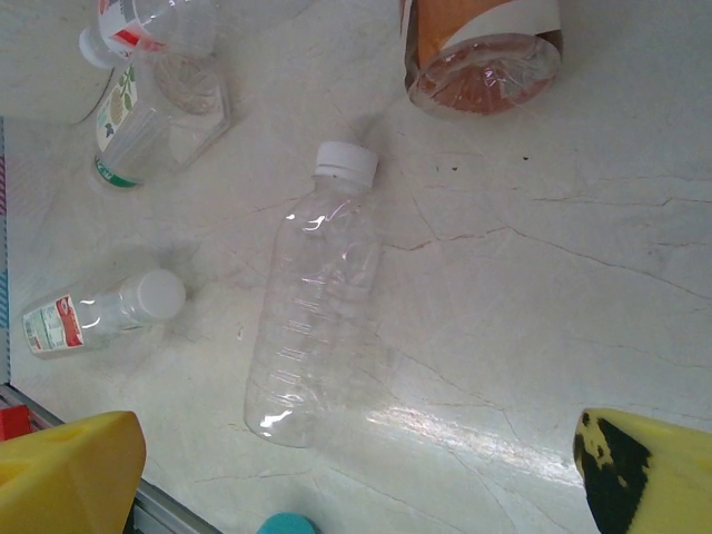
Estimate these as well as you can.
<question>Listing them left to right as the camera sees them, which should I name first, the brown bottle near (481, 56) or the big white-labelled bottle near (176, 27)?</question>
<answer>The big white-labelled bottle.</answer>
<question>If I put my fingers on the right side of the big white-labelled bottle near (176, 27), from the camera's view, are they between the big white-labelled bottle near (176, 27) and the brown bottle near (481, 56)?</question>
<answer>Yes.</answer>
<question>Which of the big white-labelled bottle near (176, 27) or the brown bottle near (481, 56) would a ball rolled straight from the camera at constant speed take longer to hit, if aimed at each in turn?</question>
<answer>The big white-labelled bottle.</answer>
